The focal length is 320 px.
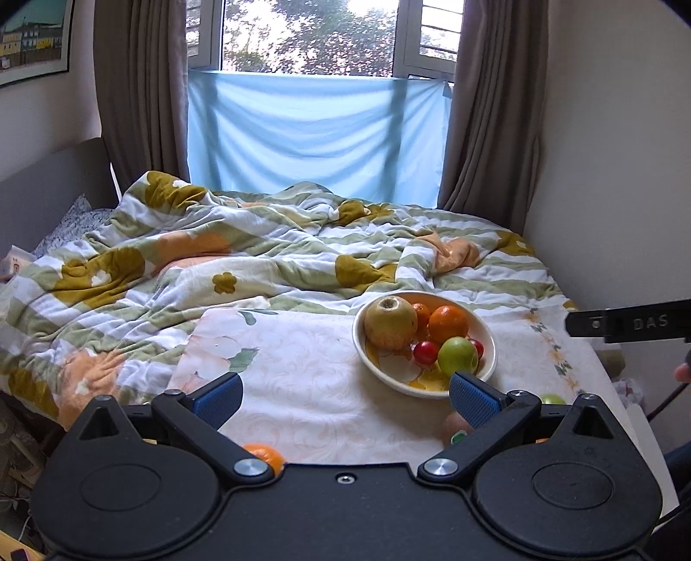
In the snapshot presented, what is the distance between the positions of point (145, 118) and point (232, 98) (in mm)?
427

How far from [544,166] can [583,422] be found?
4.856ft

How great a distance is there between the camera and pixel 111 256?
0.79 m

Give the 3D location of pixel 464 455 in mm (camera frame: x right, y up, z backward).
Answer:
(28, -36, -65)

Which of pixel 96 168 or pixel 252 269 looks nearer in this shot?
pixel 252 269

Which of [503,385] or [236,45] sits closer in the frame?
[503,385]

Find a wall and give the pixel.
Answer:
(613, 173)

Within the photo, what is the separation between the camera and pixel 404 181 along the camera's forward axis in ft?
5.05

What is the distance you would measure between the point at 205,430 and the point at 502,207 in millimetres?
1644

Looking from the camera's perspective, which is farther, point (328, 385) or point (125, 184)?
point (125, 184)

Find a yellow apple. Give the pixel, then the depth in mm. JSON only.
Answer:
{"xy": [391, 323], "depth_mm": 393}

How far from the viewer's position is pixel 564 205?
3.417 feet

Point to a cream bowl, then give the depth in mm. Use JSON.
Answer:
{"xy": [490, 345], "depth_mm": 402}

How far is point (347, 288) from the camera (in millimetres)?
838

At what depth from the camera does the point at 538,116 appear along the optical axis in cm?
108.4

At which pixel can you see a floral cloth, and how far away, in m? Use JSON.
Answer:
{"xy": [302, 380], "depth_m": 0.379}

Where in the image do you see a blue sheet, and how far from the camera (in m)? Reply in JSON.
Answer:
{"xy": [315, 134], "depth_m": 1.385}

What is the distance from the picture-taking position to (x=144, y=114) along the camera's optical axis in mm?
1052

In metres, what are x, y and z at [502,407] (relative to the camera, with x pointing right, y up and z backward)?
(0.052, -0.035, -0.093)

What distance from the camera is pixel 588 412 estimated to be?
7.6cm

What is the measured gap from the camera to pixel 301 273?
83.8cm

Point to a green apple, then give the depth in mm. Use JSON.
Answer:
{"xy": [458, 356], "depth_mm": 362}

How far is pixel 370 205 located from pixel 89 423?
136.9 centimetres
